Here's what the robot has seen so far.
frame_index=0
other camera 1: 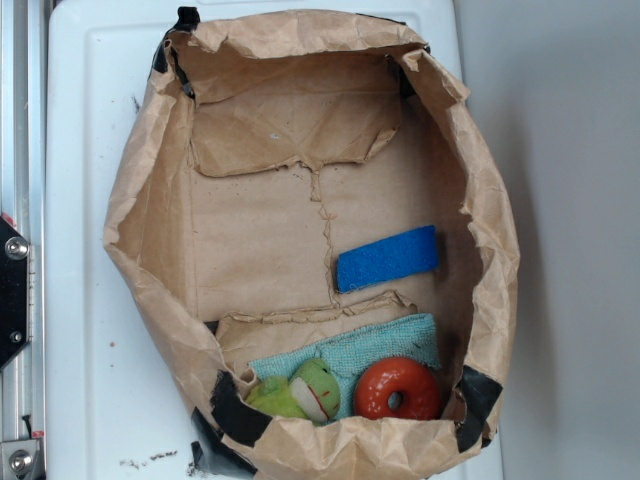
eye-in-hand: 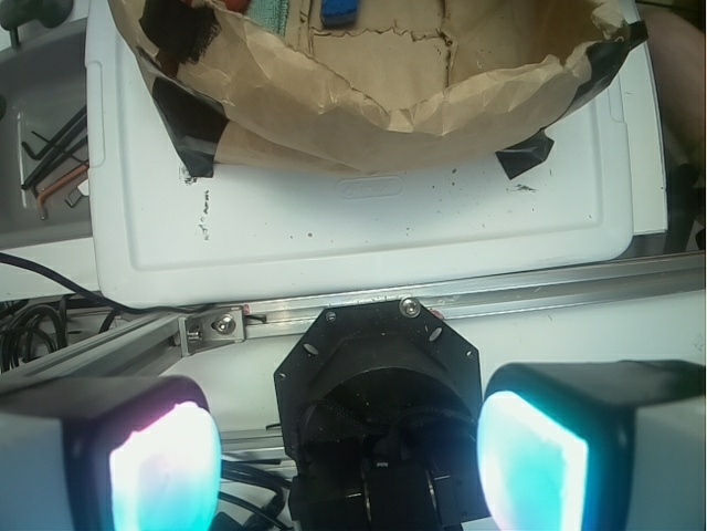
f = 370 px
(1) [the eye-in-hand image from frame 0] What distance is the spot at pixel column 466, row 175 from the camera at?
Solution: 23.9 cm
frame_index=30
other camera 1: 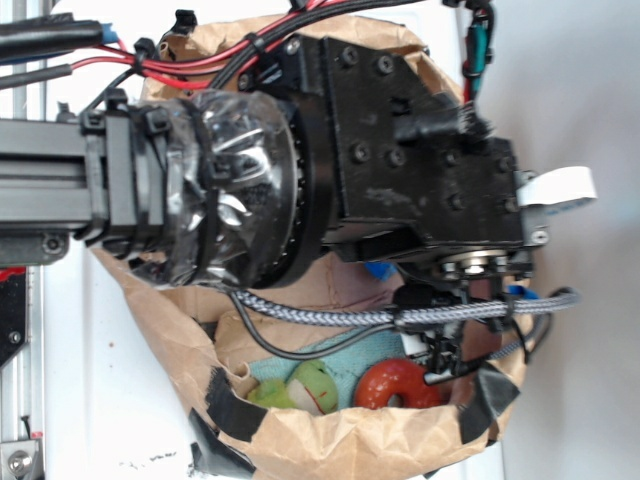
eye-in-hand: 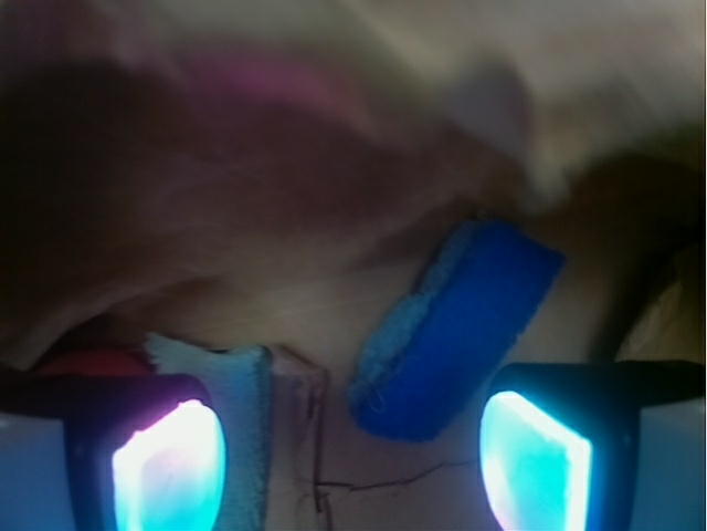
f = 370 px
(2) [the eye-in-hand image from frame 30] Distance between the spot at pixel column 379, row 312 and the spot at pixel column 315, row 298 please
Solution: 1.9 cm
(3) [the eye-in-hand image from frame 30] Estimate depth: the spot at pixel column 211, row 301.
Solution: 10.6 cm
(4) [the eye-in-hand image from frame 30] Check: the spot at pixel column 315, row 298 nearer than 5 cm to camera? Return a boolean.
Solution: false
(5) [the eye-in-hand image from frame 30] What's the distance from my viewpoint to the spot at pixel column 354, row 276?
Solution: 10.5 cm
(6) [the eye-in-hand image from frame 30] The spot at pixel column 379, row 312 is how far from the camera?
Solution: 10.6 cm
